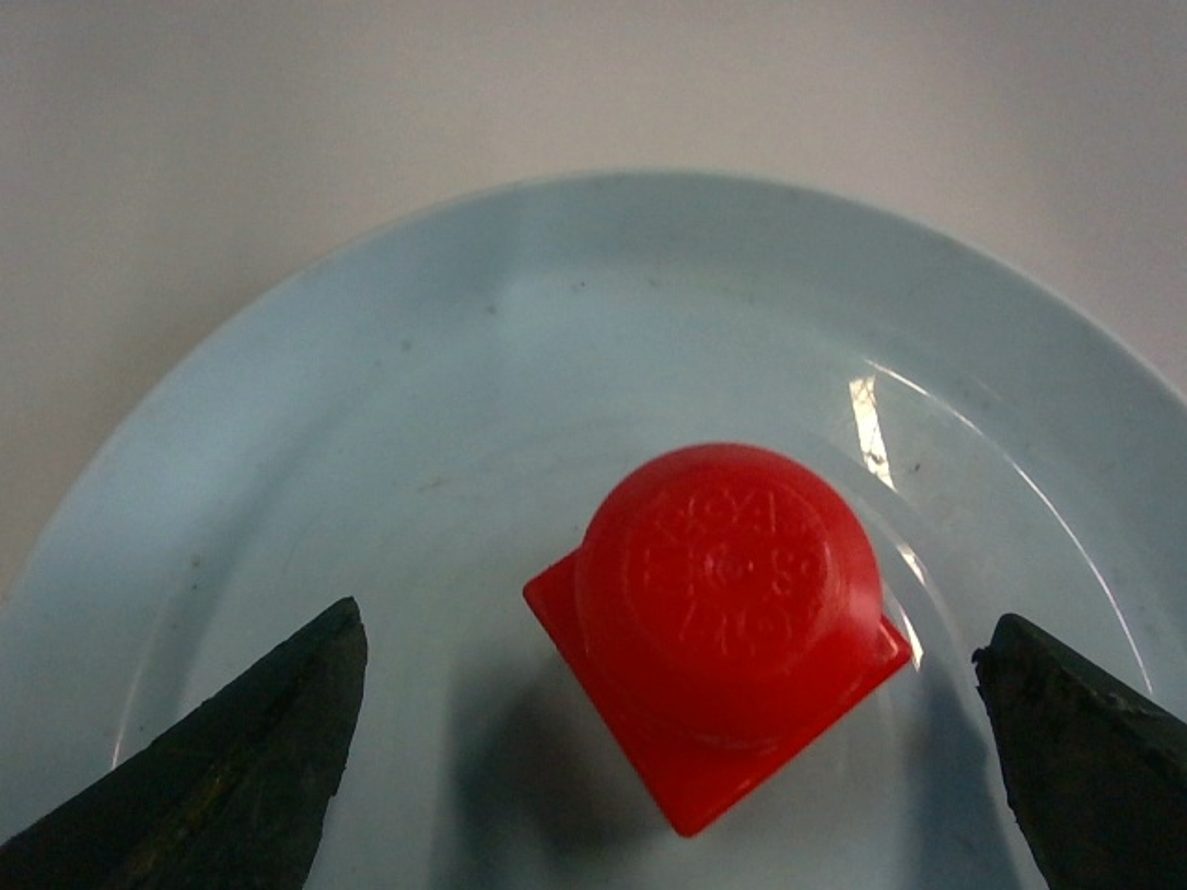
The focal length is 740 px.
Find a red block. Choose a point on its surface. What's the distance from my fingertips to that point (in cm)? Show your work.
Where the fingertips would meet: pixel (671, 627), depth ≈ 10.1 cm
Red block: pixel (724, 622), depth ≈ 7.3 cm
Forward = object depth - fingertip depth = 7.3 - 10.1 = -2.8 cm
Right of the fingertips ≈ 0.3 cm
Down from the fingertips ≈ -0.7 cm
Total distance = √(forward² + right² + down²) = √((-2.8)² + 0.3² + (-0.7)²) = 2.9 cm
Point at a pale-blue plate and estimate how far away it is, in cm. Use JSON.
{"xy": [370, 410], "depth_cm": 13.0}
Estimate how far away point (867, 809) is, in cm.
10.2
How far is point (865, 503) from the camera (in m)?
0.124
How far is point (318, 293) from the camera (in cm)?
12.8
